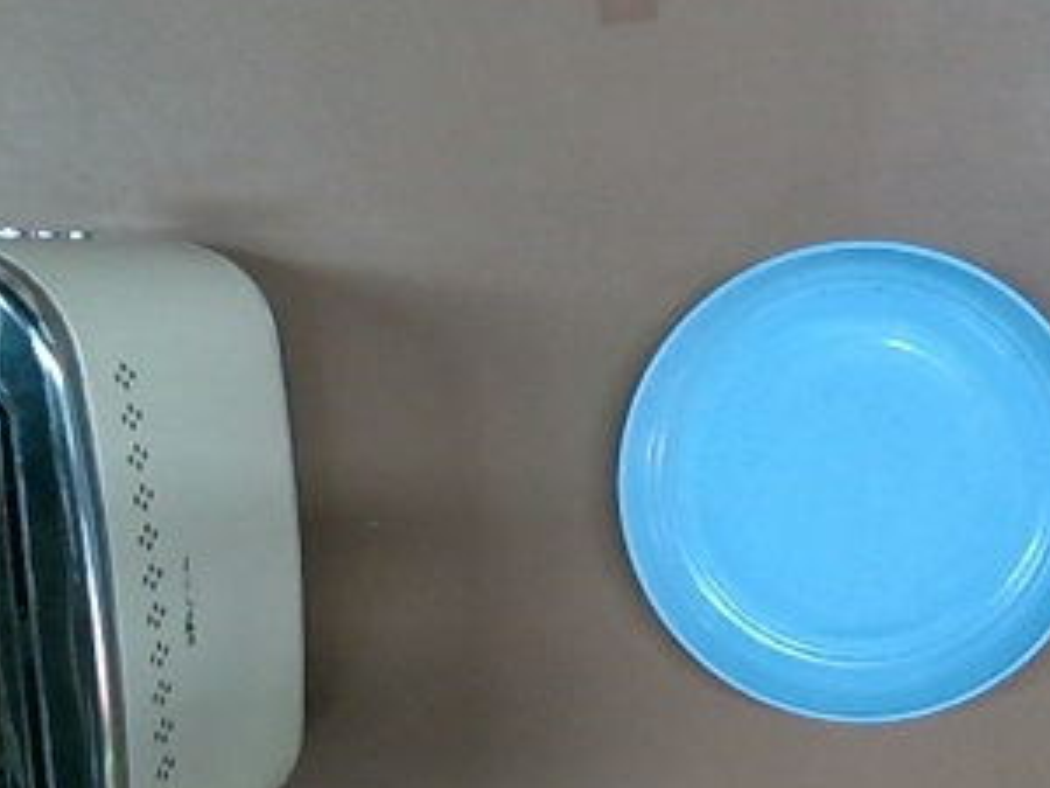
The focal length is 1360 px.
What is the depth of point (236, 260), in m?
0.576
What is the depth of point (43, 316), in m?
0.401
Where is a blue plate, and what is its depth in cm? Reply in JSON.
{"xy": [866, 457], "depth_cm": 56.6}
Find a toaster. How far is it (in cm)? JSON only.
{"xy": [33, 411], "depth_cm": 40.2}
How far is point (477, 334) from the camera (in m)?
0.576
